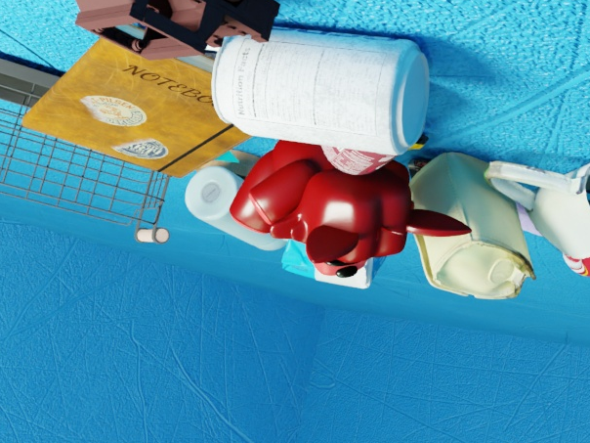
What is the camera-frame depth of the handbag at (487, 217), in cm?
86.0
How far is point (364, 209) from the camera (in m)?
0.752
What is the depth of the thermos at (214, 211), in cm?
110.9
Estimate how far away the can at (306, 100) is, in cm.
62.0
